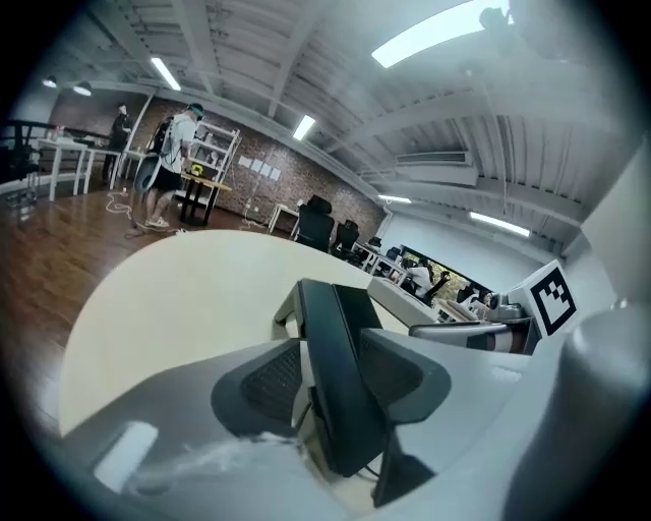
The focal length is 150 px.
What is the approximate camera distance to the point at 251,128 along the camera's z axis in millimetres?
3012

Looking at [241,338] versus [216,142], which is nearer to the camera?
[241,338]

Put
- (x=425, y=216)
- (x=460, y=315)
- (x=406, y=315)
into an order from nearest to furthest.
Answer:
(x=406, y=315)
(x=460, y=315)
(x=425, y=216)

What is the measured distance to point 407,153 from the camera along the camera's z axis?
8.554ft

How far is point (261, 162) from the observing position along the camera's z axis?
11.421 feet

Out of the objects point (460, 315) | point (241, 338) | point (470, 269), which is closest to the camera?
point (241, 338)

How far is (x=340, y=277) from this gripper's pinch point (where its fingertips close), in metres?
0.473

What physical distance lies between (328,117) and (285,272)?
3.723 meters

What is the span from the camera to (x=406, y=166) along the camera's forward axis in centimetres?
259.9

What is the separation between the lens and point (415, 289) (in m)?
2.594

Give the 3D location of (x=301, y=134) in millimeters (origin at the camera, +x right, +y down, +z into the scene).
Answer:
(-531, -2538, 2694)

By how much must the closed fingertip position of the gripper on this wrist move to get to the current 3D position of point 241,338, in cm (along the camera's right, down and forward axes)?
(-11.8, 5.3, 6.0)

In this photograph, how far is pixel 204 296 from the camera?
190 mm

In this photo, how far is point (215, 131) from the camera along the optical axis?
7.991 ft

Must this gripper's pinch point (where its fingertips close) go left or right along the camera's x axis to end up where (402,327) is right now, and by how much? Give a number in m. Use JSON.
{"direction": "right", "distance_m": 0.209}

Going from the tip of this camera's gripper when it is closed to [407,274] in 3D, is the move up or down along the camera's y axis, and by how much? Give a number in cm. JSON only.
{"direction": "down", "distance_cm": 28.2}

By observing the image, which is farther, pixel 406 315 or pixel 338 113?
pixel 338 113

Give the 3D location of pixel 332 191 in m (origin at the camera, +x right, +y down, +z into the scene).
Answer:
(0.162, -2.077, 4.722)

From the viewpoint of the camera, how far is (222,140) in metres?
2.737

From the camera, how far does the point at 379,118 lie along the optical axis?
200.4 centimetres

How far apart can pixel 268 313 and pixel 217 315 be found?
80 millimetres

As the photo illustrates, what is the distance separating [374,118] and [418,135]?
2.672 feet

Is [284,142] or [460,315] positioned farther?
[284,142]

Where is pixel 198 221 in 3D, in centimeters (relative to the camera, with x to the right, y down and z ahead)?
(-215.8, -58.8, 211.3)

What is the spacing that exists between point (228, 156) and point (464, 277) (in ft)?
22.039

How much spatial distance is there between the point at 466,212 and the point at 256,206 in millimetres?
5596

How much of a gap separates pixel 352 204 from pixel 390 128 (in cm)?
334.9
